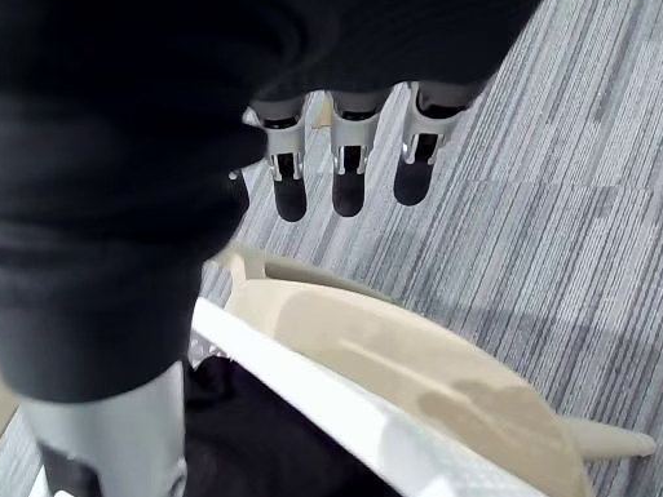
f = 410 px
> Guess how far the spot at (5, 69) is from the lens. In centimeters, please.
4.0 centimetres.
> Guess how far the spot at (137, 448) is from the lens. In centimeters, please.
7.5 centimetres.
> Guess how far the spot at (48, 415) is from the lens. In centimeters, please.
6.6 centimetres.
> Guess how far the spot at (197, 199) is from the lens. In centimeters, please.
5.9 centimetres.
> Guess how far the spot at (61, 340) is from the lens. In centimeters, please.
5.8 centimetres.
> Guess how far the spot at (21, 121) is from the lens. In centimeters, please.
4.3 centimetres.
